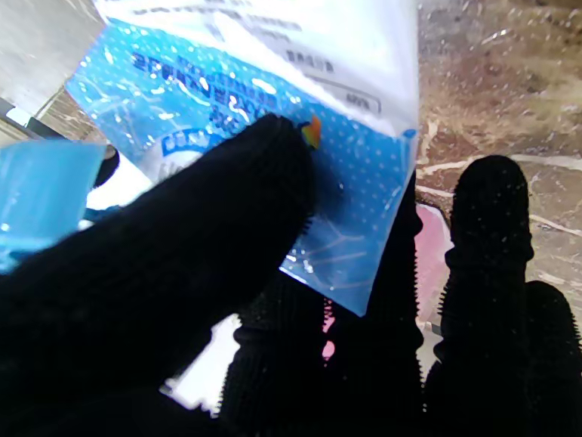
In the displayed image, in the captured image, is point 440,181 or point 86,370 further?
point 440,181

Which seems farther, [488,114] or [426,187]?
[426,187]

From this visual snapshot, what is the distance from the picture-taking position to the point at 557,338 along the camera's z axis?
0.10m

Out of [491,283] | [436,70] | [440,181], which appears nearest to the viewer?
[491,283]

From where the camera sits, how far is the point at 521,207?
0.300ft

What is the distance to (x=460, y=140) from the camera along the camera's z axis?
0.478 ft

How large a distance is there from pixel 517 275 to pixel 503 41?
0.06m

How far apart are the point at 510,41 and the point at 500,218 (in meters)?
0.04

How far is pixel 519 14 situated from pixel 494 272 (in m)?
0.06

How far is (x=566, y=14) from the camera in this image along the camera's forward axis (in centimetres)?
8.3

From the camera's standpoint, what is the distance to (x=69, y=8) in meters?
0.25

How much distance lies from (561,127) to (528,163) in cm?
2.5

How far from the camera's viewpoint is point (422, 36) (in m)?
0.11

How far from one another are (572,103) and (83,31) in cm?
27.2

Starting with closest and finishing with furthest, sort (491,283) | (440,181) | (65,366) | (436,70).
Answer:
(65,366) → (491,283) → (436,70) → (440,181)

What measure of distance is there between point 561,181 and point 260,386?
12.0cm

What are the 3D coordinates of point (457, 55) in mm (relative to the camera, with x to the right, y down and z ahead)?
(47, -46, 112)

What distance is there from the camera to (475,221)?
93 millimetres

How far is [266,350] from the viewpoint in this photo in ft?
0.35

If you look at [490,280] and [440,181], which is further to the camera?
[440,181]

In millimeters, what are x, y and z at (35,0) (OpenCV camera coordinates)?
(-146, -126, 268)

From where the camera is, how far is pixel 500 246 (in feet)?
0.30

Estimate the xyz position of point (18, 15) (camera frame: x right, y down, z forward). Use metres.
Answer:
(-0.179, -0.135, 0.310)
